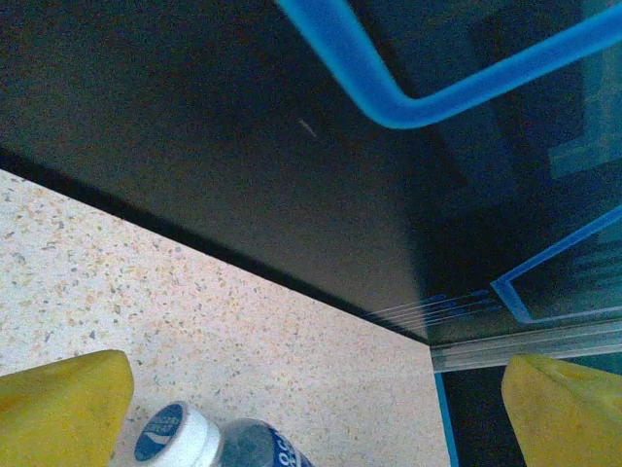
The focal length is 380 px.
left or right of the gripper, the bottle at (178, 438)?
left
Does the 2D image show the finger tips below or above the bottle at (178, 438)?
above
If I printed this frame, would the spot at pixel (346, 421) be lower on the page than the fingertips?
yes
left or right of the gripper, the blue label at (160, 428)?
left
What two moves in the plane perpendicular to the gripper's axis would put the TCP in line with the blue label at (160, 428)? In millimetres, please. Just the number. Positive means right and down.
-65, 73
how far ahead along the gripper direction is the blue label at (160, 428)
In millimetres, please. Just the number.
35
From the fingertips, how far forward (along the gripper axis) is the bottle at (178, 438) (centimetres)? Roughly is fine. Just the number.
3
